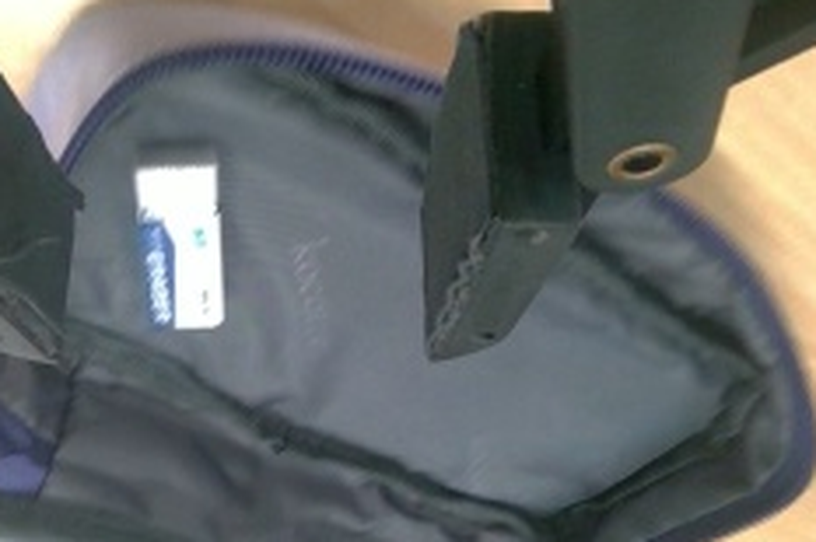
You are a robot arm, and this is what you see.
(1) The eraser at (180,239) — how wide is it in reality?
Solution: 0.7 inches.
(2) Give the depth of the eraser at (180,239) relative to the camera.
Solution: 6.6 inches.
